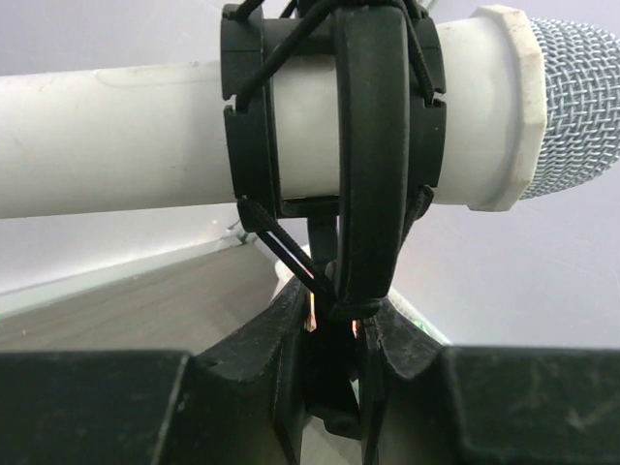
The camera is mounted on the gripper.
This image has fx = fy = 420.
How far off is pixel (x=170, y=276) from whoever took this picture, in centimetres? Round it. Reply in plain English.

Seen from the camera, pixel (x=170, y=276) lies at a depth of 58cm.

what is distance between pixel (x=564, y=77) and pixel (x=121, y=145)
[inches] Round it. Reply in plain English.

The segment joining pixel (x=564, y=77) and pixel (x=121, y=145) has a length of 4in.

